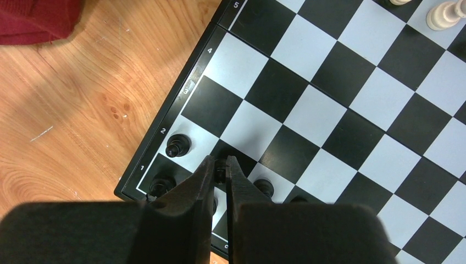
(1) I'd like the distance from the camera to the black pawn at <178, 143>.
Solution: Close to 16.1 cm.
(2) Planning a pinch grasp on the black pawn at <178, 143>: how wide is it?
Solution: Around 1.5 cm, I'd say.
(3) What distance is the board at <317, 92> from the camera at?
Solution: Depth: 15.9 cm.
